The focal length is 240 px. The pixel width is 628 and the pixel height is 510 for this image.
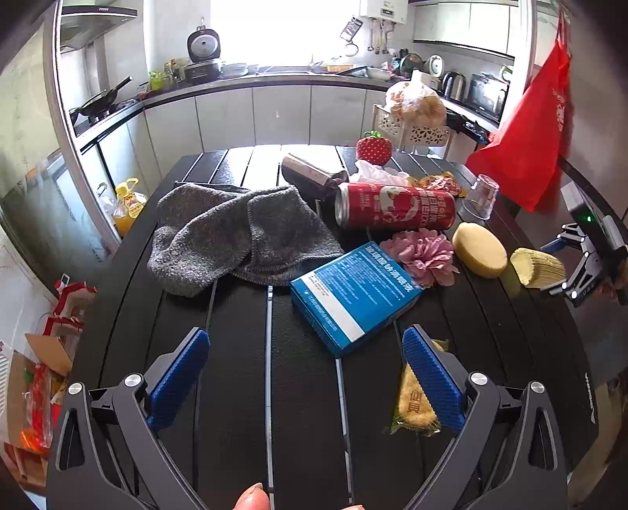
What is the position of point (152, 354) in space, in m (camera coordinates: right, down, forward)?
(-0.149, 0.086, 0.185)

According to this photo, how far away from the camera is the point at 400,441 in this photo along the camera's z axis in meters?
0.14

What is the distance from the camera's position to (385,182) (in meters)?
0.34

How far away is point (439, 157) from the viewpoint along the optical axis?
3.263 ft

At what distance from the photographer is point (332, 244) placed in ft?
0.86

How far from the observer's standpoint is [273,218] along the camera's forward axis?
25.6 cm

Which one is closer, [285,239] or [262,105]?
[285,239]

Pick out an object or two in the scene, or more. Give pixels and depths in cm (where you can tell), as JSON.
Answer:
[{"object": "orange wrapper", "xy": [442, 183], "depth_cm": 37.2}, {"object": "pink flower", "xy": [424, 255], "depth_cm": 23.8}, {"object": "yellow snack packet", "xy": [416, 404], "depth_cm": 15.2}, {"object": "clear cup", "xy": [483, 196]}, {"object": "crumpled grey cloth", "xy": [236, 239], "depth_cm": 25.4}, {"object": "ribbed yellow cylinder", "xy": [540, 267]}]

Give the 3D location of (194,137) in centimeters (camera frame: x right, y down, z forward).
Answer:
(-81.2, -90.1, 141.8)

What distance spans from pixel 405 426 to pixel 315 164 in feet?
1.04

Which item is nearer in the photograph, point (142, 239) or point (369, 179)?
point (142, 239)

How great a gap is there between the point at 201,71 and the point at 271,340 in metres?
1.84

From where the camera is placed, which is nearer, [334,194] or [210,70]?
[334,194]

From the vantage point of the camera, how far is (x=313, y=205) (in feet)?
1.10

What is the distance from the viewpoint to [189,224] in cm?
25.2

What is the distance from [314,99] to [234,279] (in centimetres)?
160.1

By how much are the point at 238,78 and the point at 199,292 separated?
1601 millimetres

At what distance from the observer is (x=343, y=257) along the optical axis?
0.23 m
